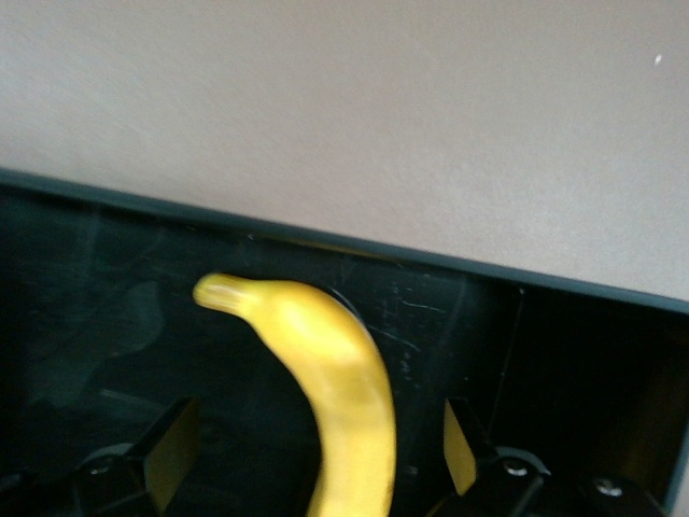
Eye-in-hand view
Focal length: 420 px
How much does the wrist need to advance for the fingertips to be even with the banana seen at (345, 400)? around 0.6 inches
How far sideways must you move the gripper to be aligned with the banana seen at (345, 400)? right by 0.4 inches
